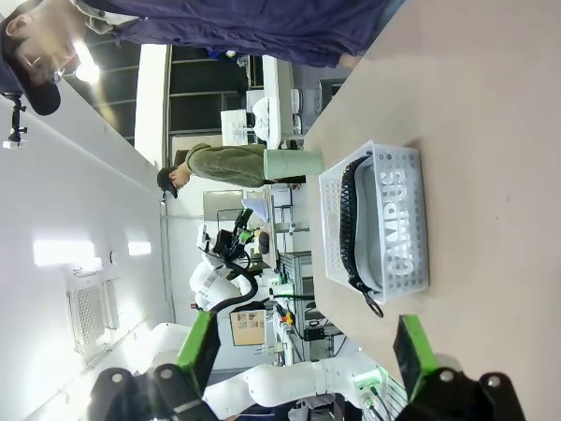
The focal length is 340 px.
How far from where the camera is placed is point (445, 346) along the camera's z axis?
376 mm

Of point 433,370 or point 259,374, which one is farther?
point 259,374

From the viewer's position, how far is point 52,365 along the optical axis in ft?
6.421

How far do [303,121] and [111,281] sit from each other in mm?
2723

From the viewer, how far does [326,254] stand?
68.9cm

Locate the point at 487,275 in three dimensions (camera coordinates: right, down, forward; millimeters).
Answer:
(217, 68, 304)

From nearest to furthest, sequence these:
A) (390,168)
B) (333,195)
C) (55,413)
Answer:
(390,168), (333,195), (55,413)

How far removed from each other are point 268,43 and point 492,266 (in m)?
0.535

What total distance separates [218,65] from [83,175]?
141.90 inches

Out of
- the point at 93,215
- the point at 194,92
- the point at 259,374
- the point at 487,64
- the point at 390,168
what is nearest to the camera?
the point at 487,64

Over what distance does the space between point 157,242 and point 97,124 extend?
2.609 metres

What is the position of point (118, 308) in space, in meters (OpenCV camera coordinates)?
(-1.855, 1.105, 3.441)

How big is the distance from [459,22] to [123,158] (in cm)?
427.8

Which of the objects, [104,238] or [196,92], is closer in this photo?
[104,238]

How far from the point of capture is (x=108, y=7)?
0.451m

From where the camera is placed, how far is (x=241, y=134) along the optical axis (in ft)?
13.368

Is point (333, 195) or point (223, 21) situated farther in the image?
point (333, 195)

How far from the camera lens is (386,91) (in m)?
0.508

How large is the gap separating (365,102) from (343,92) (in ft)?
0.423

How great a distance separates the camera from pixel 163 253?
5516 mm

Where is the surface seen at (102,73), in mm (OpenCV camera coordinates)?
(-3074, -2367, 4941)

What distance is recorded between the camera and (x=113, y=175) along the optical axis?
3.653 m

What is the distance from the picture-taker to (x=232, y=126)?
4120 millimetres
